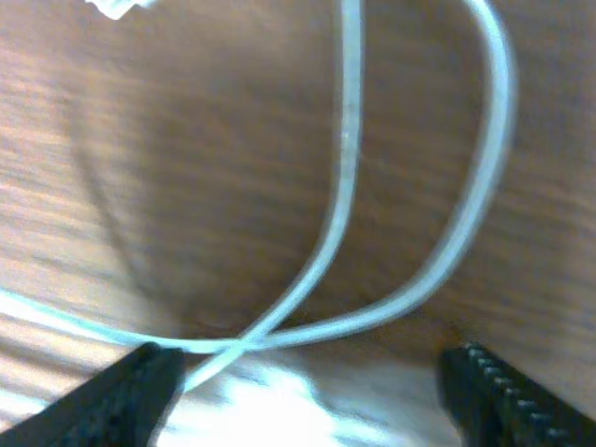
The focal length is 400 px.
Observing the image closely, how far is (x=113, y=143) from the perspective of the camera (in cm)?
10.0

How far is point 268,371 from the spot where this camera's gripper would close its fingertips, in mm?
13

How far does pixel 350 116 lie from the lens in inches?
3.63

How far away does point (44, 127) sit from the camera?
102mm

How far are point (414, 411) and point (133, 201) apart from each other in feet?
0.286

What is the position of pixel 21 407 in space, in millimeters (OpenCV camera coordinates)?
(-77, 51, 113)

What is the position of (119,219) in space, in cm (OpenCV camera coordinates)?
(-4.5, -0.1, 10.3)

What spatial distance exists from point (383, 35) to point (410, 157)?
0.028 meters

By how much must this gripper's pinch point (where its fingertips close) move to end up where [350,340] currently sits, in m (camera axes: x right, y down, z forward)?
(0.011, -0.005, 0.004)

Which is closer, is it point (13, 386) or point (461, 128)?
point (461, 128)

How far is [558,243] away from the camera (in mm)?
90

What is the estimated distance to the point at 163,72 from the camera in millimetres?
97

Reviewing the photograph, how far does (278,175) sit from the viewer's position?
0.096 metres

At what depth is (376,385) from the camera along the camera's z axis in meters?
0.099

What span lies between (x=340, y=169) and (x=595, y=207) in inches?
2.29

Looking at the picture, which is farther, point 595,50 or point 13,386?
point 13,386

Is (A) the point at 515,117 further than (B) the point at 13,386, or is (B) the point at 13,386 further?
(B) the point at 13,386

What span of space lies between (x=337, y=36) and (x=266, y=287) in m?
0.061

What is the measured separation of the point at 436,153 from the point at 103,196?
0.082 meters

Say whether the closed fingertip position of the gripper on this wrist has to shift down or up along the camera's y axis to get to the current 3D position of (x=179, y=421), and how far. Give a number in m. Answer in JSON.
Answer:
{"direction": "down", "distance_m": 0.019}

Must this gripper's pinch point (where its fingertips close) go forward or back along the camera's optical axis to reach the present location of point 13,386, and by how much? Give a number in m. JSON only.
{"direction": "forward", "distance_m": 0.018}

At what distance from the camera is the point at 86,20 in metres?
0.097

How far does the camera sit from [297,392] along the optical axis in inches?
4.02

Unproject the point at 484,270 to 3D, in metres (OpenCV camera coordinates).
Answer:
(0.044, 0.011, 0.093)

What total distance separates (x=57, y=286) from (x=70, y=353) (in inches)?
0.73
